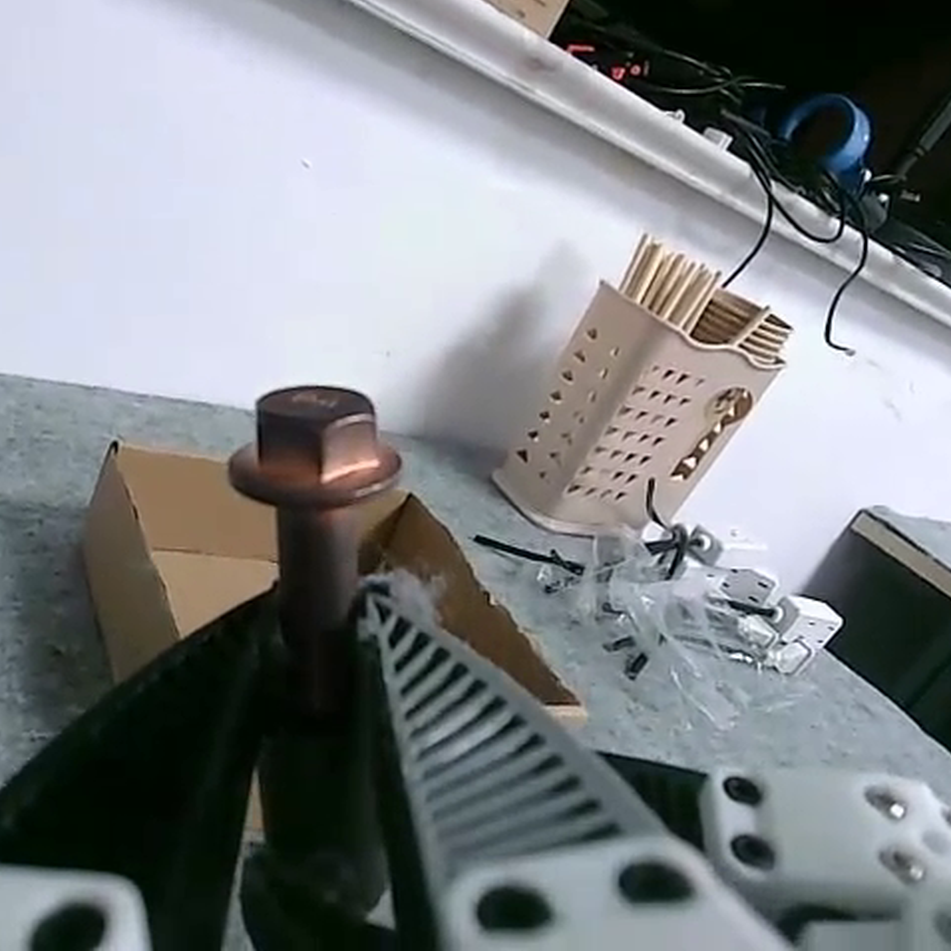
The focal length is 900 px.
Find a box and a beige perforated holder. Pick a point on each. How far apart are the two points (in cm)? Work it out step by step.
Box: pixel (178, 548), depth ≈ 39.2 cm
Beige perforated holder: pixel (647, 402), depth ≈ 60.9 cm
Offset across the image ≈ 28.9 cm
Depth offset = 60.9 − 39.2 = 21.7 cm
Total distance = √(offset across the image² + depth offset²) = √(28.9² + 21.7²) = 36.1 cm
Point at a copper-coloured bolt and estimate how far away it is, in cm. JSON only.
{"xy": [315, 462], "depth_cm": 11.3}
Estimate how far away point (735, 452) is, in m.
0.833
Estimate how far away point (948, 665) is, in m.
1.001
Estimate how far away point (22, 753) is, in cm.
27.0
